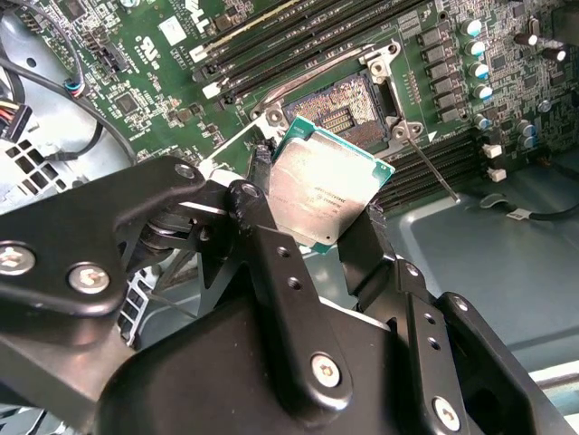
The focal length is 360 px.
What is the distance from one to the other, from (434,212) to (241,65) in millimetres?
177

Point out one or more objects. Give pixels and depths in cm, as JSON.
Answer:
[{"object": "cpu", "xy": [330, 181], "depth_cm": 14.4}, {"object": "motherboard", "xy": [155, 82], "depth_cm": 22.9}]

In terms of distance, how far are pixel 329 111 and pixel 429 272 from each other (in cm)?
12.4

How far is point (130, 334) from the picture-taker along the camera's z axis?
278 millimetres

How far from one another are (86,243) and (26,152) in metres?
0.237

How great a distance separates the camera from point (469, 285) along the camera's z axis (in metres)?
0.214

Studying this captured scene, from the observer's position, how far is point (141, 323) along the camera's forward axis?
329 millimetres

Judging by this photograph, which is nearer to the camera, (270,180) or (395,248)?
(270,180)

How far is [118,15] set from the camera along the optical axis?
0.683 feet

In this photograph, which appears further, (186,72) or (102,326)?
(186,72)

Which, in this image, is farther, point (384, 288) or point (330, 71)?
point (330, 71)

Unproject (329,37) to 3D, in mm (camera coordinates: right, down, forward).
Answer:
(25, -106, 213)

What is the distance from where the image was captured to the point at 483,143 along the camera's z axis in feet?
0.796

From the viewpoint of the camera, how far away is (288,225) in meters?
0.152

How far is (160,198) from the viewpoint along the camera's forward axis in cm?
9.2

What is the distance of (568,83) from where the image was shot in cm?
22.9

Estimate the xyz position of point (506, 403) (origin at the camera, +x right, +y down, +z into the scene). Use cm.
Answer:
(5.1, 4.4, 8.3)

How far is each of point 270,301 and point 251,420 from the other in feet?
0.076
